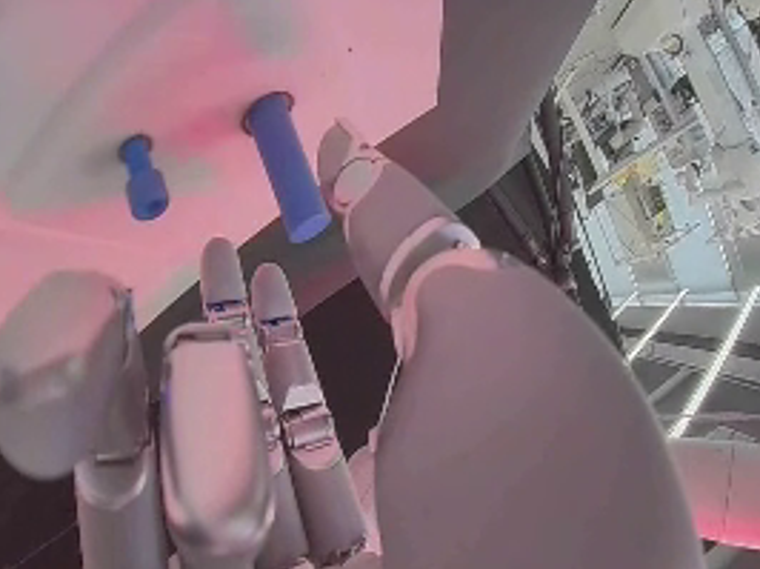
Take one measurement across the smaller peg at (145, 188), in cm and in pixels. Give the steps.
Actual size ≈ 2.4 cm
Endpoints: (135, 135), (152, 219)
Apparent size = sqrt((152 - 135)^2 + (219 - 135)^2) = 86 px
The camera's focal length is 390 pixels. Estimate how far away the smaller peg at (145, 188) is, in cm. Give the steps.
Distance from the camera = focal length * actual size / apparent size = 390 * 2.4 / 86 = 10.9 cm
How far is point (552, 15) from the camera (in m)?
0.203
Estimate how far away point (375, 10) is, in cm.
12.8
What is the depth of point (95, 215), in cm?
12.3
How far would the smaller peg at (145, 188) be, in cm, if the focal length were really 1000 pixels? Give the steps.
Distance from the camera = focal length * actual size / apparent size = 1000 * 2.4 / 86 = 27.9 cm
